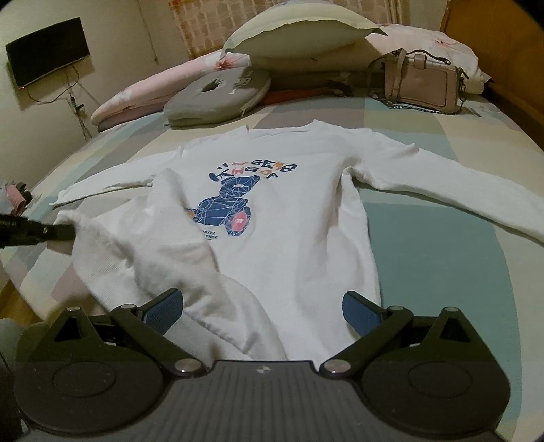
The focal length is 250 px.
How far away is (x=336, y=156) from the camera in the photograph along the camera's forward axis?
1.102ft

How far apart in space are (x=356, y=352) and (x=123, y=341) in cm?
7.7

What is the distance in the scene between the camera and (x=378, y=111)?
0.49m

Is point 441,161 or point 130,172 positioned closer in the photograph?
point 441,161

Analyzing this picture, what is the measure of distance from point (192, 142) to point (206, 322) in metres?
0.48

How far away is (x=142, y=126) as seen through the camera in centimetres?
88.8

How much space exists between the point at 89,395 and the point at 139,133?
0.96m

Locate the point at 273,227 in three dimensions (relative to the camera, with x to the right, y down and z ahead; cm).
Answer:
(1.1, -0.6, 27.7)

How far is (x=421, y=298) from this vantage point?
17.9 cm

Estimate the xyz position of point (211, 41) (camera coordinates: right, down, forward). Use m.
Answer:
(-0.524, -1.969, 2.021)

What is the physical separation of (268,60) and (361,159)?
22.20 inches

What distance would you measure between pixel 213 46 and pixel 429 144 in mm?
2585

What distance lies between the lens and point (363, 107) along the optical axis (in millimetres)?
518

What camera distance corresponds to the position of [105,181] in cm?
52.7

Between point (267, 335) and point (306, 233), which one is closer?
point (267, 335)

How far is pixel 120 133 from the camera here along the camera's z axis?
0.94 m

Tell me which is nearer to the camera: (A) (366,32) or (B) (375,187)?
(B) (375,187)

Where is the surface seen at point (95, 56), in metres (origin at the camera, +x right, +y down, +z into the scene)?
(-1.453, -1.535, 1.426)

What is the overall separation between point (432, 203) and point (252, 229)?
0.717ft

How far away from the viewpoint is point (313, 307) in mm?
196

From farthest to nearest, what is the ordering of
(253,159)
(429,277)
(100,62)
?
(100,62)
(253,159)
(429,277)

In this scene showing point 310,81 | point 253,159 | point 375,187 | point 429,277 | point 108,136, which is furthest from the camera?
point 108,136

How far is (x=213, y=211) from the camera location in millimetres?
326
